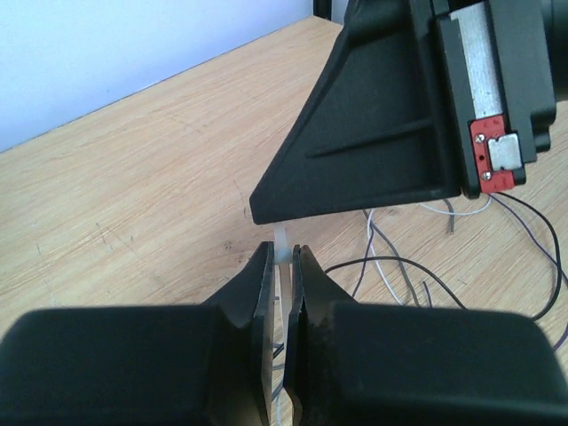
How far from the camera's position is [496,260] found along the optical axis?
30.1 cm

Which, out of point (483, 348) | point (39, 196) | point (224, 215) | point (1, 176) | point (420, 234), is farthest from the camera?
point (1, 176)

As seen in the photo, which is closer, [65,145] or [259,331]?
[259,331]

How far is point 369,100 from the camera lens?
12.1 centimetres

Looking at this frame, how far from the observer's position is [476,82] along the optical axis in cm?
9.1

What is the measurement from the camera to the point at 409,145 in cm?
11.8

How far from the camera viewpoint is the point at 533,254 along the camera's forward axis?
30.2 cm

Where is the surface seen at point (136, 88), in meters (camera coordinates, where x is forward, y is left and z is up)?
(0.583, 0.251, 0.212)

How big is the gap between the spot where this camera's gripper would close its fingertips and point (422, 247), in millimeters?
214

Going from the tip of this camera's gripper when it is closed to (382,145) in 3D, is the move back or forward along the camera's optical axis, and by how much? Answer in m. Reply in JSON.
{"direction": "back", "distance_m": 0.028}

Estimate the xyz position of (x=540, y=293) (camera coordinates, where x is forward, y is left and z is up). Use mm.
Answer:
(278, -207, -64)

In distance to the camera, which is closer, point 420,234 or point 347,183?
point 347,183

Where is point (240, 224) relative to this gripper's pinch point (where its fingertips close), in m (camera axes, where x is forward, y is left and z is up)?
(0.202, 0.038, 0.007)

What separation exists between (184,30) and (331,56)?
1.850 feet

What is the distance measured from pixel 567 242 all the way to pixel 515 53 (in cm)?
30.2

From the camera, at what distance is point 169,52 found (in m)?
0.590

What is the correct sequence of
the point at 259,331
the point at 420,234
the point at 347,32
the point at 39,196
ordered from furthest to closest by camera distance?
1. the point at 39,196
2. the point at 420,234
3. the point at 347,32
4. the point at 259,331

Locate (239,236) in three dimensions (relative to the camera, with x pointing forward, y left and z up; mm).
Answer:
(341, 44, -22)

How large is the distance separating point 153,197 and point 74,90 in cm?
27.6

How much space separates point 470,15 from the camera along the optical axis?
89 mm

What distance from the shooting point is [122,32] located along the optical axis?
524 millimetres

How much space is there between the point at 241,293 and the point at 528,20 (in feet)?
0.321

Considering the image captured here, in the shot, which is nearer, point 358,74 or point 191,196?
point 358,74

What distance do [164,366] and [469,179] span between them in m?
0.091

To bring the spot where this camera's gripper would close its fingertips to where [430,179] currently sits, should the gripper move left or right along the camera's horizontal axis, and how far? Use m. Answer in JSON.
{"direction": "right", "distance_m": 0.055}

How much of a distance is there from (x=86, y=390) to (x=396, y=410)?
0.027 meters

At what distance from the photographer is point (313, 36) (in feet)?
2.042
